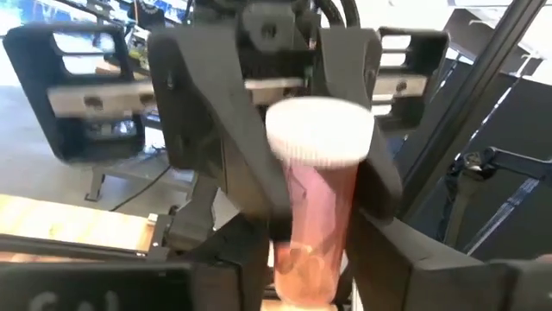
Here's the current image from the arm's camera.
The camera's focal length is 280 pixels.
The camera is separated from point (79, 191) by 176cm.
From the viewpoint of this photo, point (414, 297) is 6cm away.
In this photo, of point (10, 218) and point (230, 230), the more distant one is point (10, 218).
Of the two, point (528, 105) and point (121, 35), the one nearest the camera is point (121, 35).
The depth of point (117, 256) is 52cm.
Point (528, 105) and point (79, 191) are 310cm apart.
